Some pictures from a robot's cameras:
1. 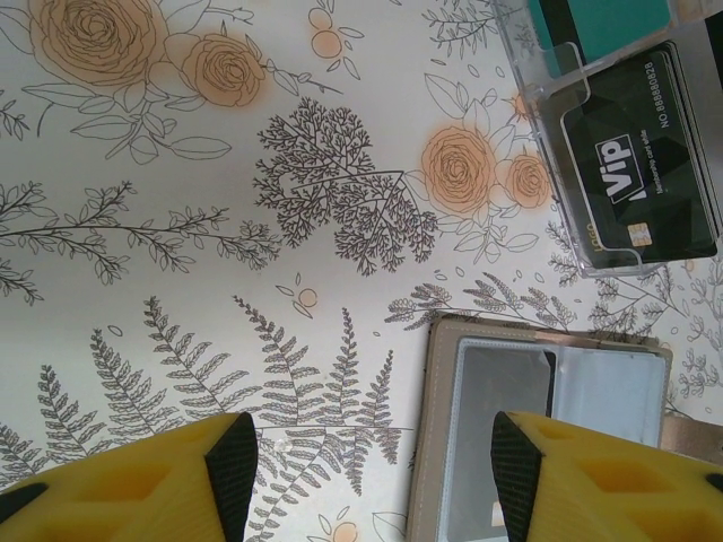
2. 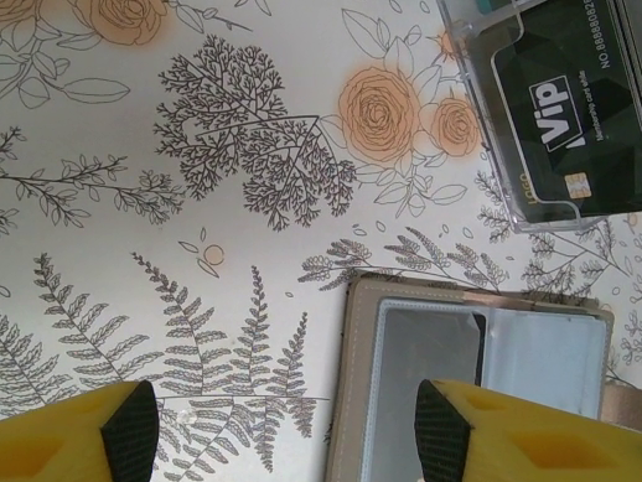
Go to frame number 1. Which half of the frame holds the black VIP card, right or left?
Right.

